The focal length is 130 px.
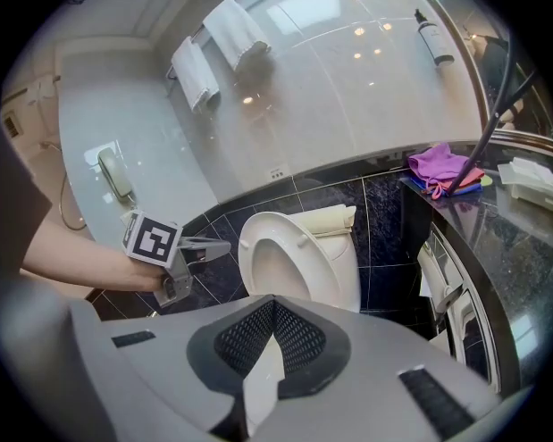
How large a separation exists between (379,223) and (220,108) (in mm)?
759

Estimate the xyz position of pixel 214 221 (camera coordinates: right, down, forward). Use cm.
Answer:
(-33.5, 0.3, 69.5)

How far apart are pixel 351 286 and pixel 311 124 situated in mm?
554

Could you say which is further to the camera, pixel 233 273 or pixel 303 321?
pixel 233 273

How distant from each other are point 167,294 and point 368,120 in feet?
2.037

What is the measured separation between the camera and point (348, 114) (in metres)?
0.309

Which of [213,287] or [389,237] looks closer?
[389,237]

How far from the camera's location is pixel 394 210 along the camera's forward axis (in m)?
0.381

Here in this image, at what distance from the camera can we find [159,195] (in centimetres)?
46.8

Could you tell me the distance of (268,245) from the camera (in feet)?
1.335

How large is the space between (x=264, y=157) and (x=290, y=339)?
1.726ft

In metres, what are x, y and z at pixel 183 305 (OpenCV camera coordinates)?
(-0.418, 0.379, 0.469)

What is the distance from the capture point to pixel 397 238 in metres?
0.415

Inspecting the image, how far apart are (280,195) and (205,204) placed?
0.405 meters

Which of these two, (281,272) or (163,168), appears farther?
(163,168)

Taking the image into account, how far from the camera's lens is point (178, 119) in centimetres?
53.4

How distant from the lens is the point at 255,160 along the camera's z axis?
0.505 metres

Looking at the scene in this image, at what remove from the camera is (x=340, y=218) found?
39.6 centimetres

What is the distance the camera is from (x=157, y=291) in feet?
0.551

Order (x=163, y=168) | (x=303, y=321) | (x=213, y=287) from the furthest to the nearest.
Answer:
(x=213, y=287)
(x=163, y=168)
(x=303, y=321)

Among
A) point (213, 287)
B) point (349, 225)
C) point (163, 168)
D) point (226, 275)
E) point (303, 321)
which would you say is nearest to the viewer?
point (303, 321)

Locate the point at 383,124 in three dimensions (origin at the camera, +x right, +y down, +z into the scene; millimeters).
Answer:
(303, -277, 281)

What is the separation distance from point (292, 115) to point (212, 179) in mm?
491
